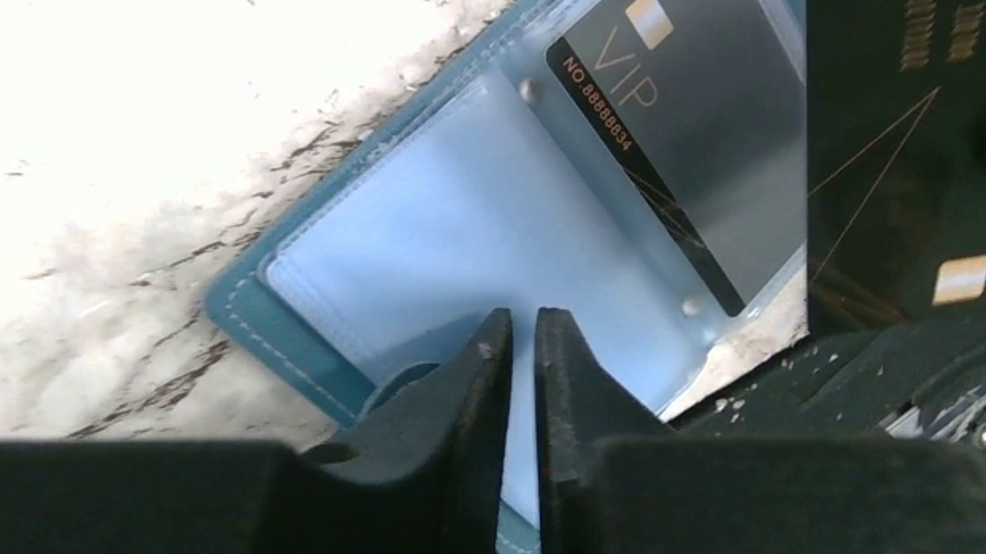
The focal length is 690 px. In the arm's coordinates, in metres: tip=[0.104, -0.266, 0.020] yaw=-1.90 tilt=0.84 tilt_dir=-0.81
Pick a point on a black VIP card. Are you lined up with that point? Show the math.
Black VIP card: at (677, 73)
Where the gripper would land, going straight down: (500, 308)
Error right in the picture ~ 0.040 m
Error up in the picture ~ 0.054 m
Picture right, in the arm's axes = (cos(yaw), sin(yaw)) = (cos(-1.90), sin(-1.90)) = (-0.323, -0.946)
Picture up, in the arm's axes = (-sin(yaw), cos(yaw)) = (0.946, -0.323)
Move = error right * picture right + error up * picture up = 0.040 * (-0.323, -0.946) + 0.054 * (0.946, -0.323) = (0.038, -0.055) m
Goal = tip + move = (0.104, -0.266) + (0.038, -0.055) = (0.142, -0.321) m
Distance to move = sqrt(0.038**2 + (-0.055)**2) = 0.067 m
Lined up (within 0.02 m)? 0.067 >= 0.02, so no
